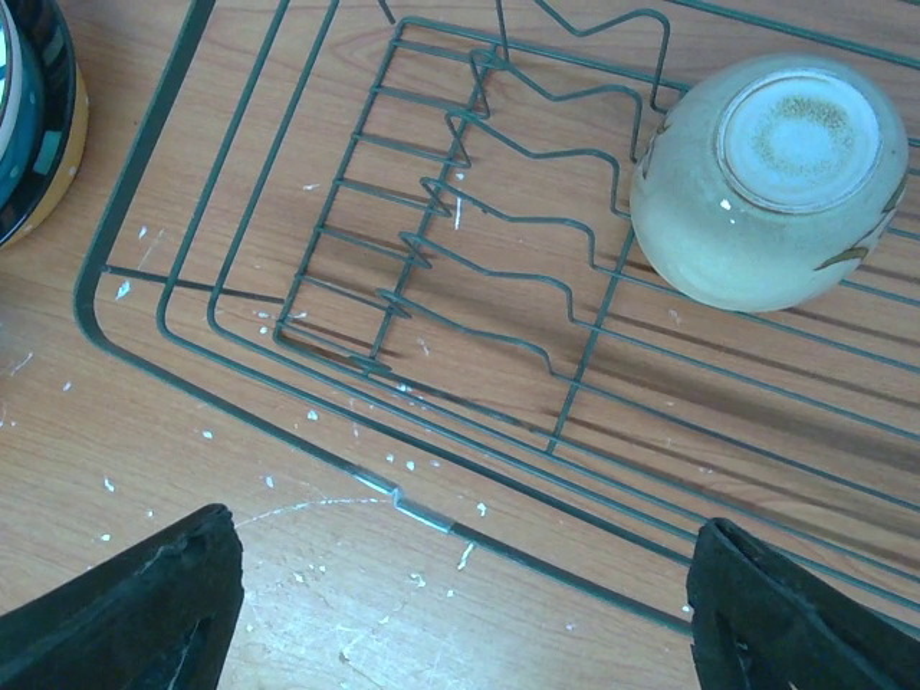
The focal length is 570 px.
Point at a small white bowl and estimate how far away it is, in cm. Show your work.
Location: (771, 176)
Opposite edges: (664, 119), (876, 244)
Span in pixels = sqrt((876 - 664)^2 + (244 - 119)^2) = 246 px
Actual span: about 9.9 cm
Depth = focal length * actual span / span in pixels = 570 * 9.9 / 246 = 22.9 cm
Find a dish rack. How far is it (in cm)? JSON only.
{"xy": [442, 295], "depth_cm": 31.8}
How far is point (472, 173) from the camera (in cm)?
32.1
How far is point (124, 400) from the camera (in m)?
0.346
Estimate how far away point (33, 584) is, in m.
0.344
